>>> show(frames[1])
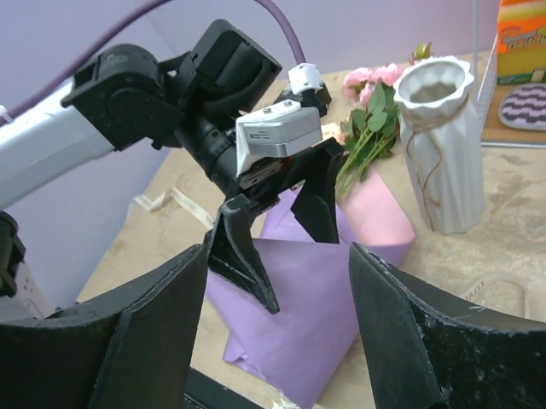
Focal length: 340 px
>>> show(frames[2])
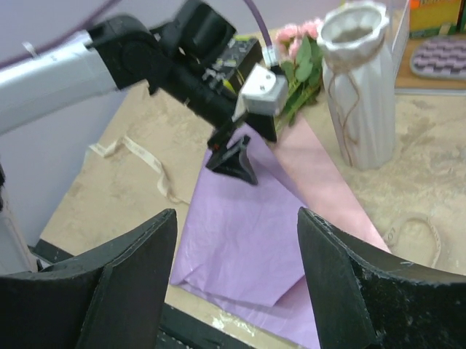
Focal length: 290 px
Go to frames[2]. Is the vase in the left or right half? right
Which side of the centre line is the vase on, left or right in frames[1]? right
